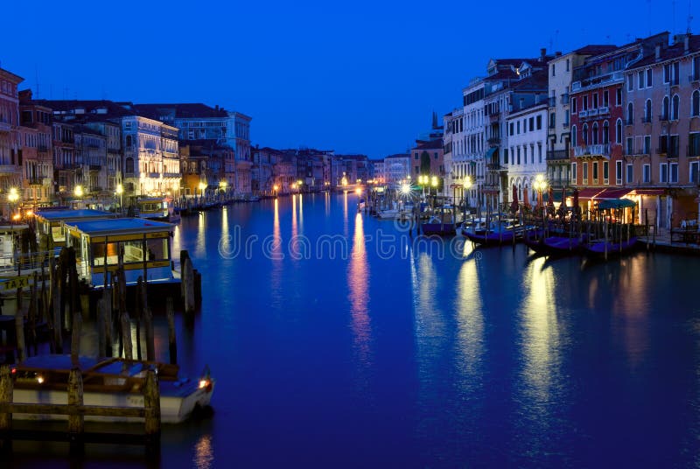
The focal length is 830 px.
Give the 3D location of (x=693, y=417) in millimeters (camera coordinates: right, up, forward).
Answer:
(4526, -2416, 10906)

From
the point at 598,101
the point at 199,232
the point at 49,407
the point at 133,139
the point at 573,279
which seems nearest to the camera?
the point at 49,407

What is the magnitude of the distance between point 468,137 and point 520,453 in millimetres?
48173

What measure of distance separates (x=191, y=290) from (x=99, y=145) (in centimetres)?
4201

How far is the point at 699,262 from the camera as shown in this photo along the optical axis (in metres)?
24.5

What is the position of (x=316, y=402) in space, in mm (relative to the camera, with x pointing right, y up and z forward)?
(-485, -2411, 11906)

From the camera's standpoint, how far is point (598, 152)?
35.1 meters

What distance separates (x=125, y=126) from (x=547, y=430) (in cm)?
5837

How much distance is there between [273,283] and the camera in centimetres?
2375

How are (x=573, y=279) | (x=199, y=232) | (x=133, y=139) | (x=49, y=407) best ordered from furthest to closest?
(x=133, y=139)
(x=199, y=232)
(x=573, y=279)
(x=49, y=407)

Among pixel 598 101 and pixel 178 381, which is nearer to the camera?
pixel 178 381

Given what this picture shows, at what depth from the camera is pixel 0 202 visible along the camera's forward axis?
36.1 meters

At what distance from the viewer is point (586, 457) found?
9.74 m

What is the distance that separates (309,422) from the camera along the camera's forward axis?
36.3 feet

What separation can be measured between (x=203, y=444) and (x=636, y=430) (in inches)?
215

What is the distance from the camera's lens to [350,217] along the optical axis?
197ft

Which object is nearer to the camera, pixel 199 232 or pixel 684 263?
pixel 684 263

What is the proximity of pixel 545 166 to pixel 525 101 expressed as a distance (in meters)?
6.17

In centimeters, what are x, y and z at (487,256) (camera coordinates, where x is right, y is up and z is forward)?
(490, -79, 2942)

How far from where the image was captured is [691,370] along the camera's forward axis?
1313 centimetres

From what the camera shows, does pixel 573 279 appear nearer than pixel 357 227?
Yes

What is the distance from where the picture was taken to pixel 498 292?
69.4ft

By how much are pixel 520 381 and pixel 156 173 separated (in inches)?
2396
